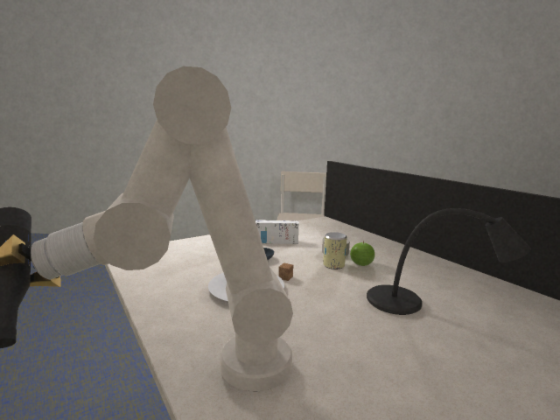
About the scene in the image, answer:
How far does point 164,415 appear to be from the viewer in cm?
159.7

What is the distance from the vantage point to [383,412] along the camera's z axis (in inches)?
23.95

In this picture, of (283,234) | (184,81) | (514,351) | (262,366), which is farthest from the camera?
(283,234)

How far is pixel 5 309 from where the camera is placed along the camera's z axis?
1.682 feet

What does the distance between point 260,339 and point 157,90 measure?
1.450ft

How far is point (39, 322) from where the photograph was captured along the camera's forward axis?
2.280 meters

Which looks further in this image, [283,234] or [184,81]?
[283,234]

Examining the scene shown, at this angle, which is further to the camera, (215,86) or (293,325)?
(293,325)

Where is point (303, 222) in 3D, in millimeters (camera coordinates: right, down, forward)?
(113, 62, 1731)

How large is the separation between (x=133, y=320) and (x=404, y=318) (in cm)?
67.5

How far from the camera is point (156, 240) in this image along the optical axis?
54.7cm

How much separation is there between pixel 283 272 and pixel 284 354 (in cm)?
41.1

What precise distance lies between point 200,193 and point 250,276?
166 millimetres

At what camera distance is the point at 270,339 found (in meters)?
0.637

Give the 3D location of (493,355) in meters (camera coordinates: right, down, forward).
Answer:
(0.463, 0.315, 0.767)

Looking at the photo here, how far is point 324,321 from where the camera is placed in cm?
88.0

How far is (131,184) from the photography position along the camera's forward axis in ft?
1.811
